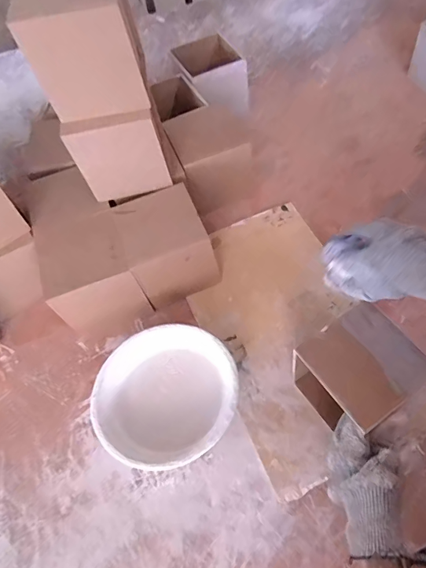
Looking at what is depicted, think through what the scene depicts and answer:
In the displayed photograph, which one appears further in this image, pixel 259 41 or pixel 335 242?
pixel 259 41

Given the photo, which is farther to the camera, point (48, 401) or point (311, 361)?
point (48, 401)

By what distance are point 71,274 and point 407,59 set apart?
831mm

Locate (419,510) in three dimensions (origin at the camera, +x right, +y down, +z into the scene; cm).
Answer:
(23.4, 25.7, 41.4)

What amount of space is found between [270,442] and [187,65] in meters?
0.716

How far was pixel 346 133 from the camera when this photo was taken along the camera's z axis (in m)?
0.774

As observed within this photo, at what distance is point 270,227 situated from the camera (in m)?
0.651

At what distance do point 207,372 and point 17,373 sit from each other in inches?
10.87

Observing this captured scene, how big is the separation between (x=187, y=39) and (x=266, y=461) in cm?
98.7

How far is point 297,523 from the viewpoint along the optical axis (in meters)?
0.427

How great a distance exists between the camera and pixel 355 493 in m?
0.352

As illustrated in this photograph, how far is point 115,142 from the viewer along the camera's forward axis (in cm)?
51.6

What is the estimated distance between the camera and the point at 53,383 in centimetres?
57.0

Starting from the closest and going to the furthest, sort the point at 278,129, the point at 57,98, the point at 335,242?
the point at 335,242 → the point at 57,98 → the point at 278,129

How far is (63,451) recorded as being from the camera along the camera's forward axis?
0.516 metres

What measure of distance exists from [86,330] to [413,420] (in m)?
0.450

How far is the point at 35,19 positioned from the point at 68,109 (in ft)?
0.286

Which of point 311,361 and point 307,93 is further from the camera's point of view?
point 307,93

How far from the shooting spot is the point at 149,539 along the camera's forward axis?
44.5 centimetres

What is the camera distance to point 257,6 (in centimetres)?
107.7

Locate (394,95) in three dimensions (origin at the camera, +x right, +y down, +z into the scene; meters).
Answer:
(0.383, -0.395, 0.808)

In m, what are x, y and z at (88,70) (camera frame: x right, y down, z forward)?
(-0.132, -0.232, 0.460)

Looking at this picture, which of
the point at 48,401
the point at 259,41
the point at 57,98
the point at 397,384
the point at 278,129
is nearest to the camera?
the point at 397,384
